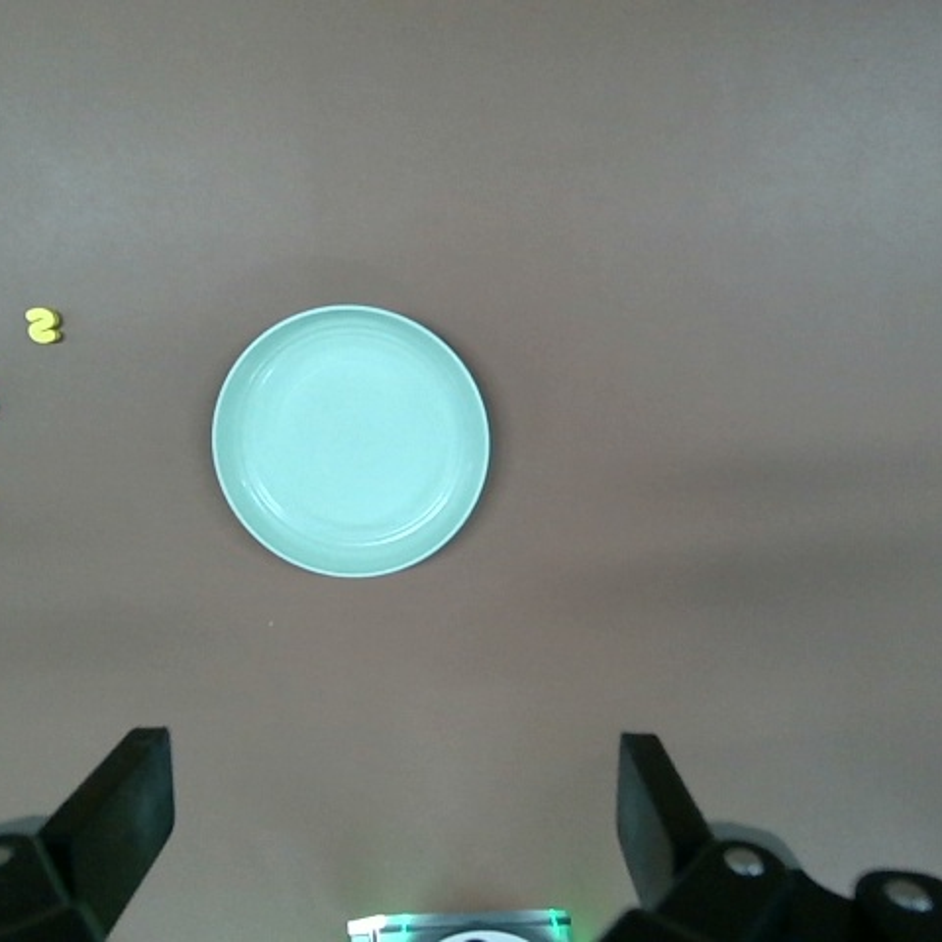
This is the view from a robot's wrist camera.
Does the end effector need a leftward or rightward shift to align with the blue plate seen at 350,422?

left

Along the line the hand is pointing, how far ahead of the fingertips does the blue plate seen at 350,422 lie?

404 mm

